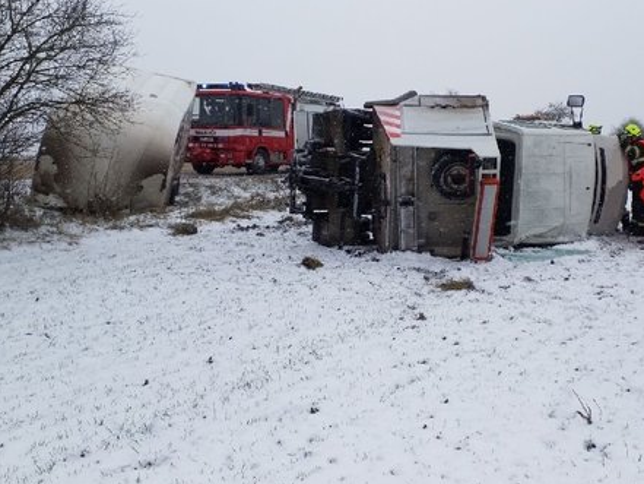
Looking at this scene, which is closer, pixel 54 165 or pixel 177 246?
pixel 177 246

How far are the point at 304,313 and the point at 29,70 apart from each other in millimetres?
5971

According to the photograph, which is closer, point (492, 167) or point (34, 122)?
point (492, 167)

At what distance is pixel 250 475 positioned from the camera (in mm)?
3715

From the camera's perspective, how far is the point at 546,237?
9.72m

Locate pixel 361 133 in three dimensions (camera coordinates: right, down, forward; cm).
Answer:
(54, -147, 958)

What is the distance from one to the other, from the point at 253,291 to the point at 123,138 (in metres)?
5.68

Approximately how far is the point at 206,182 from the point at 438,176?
9196 millimetres

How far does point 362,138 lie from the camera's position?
9605 millimetres

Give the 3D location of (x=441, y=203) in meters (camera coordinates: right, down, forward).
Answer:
(1.53, -0.48, 8.94)

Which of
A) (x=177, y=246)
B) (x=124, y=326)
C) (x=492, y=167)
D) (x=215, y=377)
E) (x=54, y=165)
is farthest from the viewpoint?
(x=54, y=165)

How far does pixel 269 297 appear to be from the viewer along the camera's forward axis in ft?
23.7

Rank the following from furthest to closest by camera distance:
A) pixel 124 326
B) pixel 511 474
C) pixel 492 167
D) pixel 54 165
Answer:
1. pixel 54 165
2. pixel 492 167
3. pixel 124 326
4. pixel 511 474

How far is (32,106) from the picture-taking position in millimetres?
10291

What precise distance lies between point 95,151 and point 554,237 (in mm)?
7383

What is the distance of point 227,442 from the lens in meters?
4.10

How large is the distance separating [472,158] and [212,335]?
408 cm

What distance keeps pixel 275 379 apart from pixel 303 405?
1.71 feet

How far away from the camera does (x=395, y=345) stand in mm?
5579

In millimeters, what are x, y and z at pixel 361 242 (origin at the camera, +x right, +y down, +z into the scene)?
(553, -1, 9835)

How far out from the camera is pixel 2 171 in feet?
35.6

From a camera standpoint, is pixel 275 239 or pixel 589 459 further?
pixel 275 239

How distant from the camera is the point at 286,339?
5.84 meters
